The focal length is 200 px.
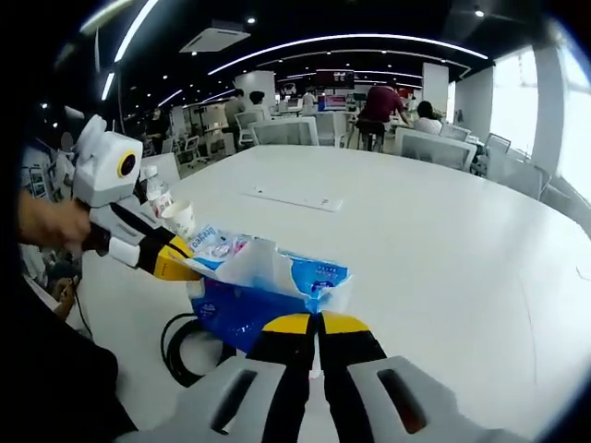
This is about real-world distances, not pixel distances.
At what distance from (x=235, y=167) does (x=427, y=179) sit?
31.75 inches

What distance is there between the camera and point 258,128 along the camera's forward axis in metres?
1.134

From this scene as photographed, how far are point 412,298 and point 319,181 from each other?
456 millimetres

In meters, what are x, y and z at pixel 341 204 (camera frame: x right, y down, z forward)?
(0.072, -0.049, 0.483)

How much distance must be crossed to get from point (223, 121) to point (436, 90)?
5.770 metres

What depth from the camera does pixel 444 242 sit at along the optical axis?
0.345 meters

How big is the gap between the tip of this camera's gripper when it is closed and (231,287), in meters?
0.076

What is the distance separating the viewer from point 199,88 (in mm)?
4068

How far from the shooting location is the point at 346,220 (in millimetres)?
426

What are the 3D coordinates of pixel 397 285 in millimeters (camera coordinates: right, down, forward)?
(133, 96, 274)

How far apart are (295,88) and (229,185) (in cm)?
379.1

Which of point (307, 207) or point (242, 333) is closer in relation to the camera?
point (242, 333)

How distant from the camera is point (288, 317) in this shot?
0.099m

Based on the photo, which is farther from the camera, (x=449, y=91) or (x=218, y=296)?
(x=449, y=91)

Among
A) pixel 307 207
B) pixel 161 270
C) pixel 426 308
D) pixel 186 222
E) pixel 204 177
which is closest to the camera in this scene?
pixel 161 270

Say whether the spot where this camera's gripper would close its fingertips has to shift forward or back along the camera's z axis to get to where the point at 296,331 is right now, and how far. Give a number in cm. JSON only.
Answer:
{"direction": "back", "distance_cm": 4.3}

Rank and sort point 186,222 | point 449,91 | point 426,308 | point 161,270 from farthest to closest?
point 449,91
point 186,222
point 426,308
point 161,270

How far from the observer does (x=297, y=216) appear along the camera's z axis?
1.469 ft

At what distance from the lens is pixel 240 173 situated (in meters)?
0.724

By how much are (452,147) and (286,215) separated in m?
0.873

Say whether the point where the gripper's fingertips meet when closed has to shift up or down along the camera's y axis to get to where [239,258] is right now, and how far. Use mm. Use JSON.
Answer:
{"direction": "up", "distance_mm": 32}

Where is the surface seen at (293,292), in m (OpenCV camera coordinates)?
(-0.012, 0.042, 0.116)

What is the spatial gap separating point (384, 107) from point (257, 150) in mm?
2013

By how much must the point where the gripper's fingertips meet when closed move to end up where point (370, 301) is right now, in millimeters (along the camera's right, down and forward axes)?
(72, 56, 129)

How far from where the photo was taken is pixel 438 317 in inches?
8.51

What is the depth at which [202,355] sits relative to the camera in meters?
0.183

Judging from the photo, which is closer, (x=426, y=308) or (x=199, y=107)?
(x=426, y=308)
